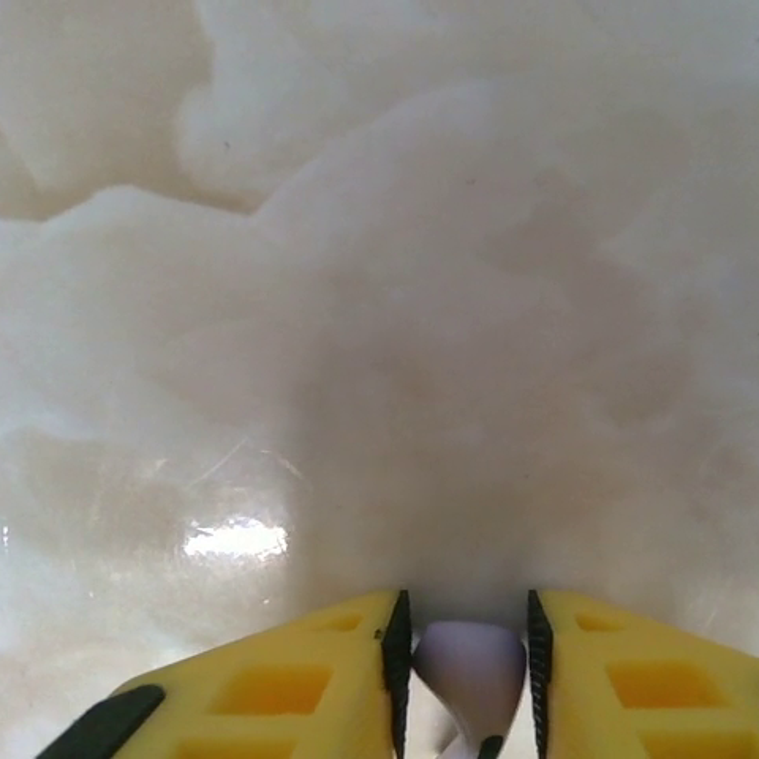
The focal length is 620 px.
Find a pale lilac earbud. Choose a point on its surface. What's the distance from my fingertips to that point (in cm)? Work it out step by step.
Where the fingertips would meet: at (471, 621), depth ≈ 9.3 cm
Pale lilac earbud: at (470, 672), depth ≈ 8.7 cm
Ahead = object depth - fingertip depth = 8.7 - 9.3 = -0.6 cm
Right of the fingertips ≈ 0.0 cm
Down from the fingertips ≈ 0.5 cm
Distance = sqrt(ahead^2 + right^2 + down^2) = sqrt((-0.6)^2 + 0.0^2 + 0.5^2) = 0.8 cm
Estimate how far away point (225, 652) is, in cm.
7.1
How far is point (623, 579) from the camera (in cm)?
9.0
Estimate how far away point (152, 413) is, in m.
0.084
